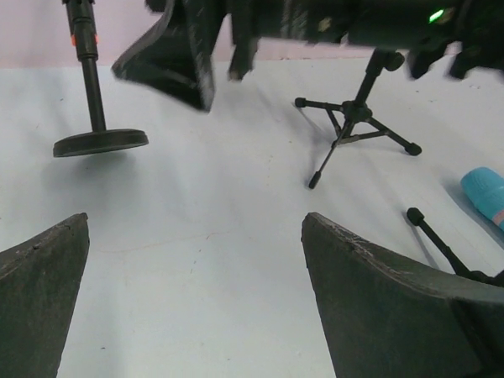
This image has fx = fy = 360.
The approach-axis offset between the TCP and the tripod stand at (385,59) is 29 cm.
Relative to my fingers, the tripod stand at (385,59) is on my right.
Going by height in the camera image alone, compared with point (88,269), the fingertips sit higher.
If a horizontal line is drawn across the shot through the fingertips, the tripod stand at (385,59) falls above it.
